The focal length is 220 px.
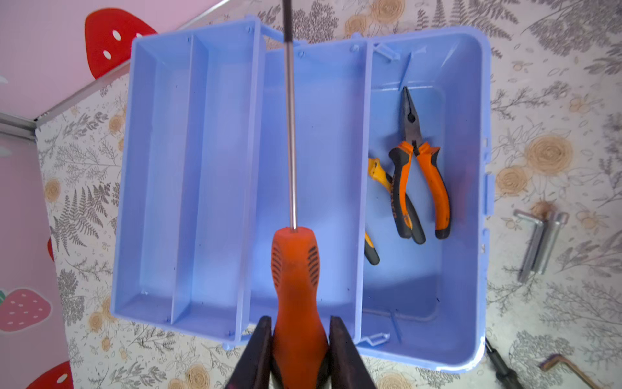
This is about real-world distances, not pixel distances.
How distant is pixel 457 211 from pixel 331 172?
0.416 feet

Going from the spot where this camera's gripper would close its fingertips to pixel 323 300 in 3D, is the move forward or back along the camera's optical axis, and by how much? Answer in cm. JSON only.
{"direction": "forward", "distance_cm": 10.2}

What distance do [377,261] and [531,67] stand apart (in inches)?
10.00

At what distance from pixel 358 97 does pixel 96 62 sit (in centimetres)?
47.3

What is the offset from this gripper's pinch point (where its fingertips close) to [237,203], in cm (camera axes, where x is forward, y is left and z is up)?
(8.8, 5.3, 5.1)

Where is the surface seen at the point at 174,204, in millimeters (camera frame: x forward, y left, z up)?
(198, 116, 0)

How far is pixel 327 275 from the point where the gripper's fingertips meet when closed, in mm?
104

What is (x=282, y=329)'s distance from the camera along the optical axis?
81 millimetres

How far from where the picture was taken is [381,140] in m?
0.26

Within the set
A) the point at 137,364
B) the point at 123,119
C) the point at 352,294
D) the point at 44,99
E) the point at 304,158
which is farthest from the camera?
the point at 44,99

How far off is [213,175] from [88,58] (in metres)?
0.40

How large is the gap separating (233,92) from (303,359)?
19.2 cm

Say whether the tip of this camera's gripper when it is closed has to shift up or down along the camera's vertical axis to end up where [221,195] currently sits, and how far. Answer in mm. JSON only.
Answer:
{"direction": "up", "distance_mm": 57}

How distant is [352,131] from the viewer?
196 mm

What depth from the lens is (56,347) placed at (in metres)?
0.40

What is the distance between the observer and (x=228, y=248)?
0.598 feet

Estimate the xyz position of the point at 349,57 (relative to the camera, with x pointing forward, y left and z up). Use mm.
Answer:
(192, -42, 121)

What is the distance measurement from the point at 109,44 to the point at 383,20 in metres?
0.43

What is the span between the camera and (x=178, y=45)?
0.627 ft

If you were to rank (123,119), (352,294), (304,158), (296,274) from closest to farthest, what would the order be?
(296,274) → (352,294) → (304,158) → (123,119)

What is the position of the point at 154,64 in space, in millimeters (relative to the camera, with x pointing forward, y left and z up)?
(206, 140, 124)

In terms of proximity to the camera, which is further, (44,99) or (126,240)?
(44,99)

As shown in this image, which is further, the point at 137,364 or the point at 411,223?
the point at 137,364

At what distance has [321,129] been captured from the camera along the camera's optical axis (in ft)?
0.67

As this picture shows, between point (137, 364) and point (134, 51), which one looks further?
point (137, 364)

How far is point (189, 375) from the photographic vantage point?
313mm

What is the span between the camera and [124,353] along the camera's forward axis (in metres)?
0.34
